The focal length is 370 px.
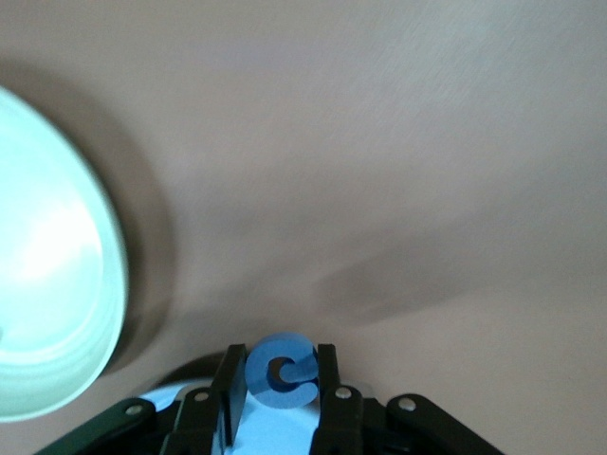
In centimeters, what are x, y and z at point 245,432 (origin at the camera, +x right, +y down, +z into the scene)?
(-3.9, 13.2, 23.7)

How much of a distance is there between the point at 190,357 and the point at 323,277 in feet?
0.343

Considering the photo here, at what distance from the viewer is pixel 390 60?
0.182 metres

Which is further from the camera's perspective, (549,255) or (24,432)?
(24,432)

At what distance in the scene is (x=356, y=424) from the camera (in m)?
0.097

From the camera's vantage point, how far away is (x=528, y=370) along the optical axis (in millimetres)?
212

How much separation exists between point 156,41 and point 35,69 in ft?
0.243

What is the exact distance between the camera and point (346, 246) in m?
0.207

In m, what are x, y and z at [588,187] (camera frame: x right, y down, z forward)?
(0.144, -0.021, 0.185)

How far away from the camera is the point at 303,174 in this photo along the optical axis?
0.657ft

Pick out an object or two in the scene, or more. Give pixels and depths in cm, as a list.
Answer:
- blue letter [281, 372]: 14.8 cm

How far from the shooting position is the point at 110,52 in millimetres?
197

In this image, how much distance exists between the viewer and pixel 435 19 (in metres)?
0.175

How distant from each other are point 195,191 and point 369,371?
0.491 ft

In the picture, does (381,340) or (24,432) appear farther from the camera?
(24,432)

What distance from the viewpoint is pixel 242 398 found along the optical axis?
0.148 metres

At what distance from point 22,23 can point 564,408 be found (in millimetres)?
377
